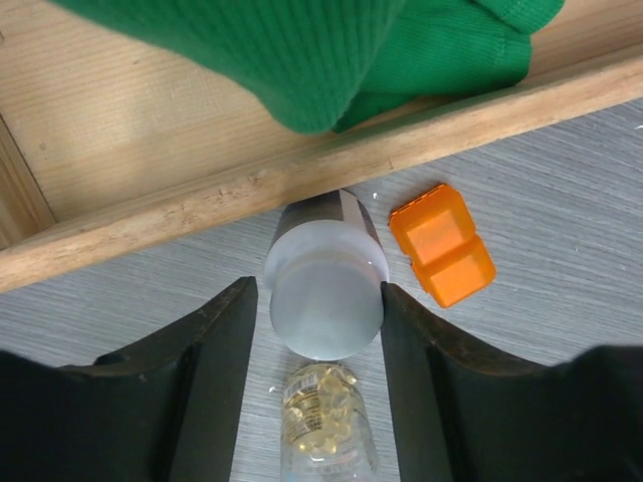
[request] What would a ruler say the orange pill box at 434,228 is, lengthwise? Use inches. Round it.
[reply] close to 2 in
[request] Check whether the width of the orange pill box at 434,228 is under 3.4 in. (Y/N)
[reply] Y
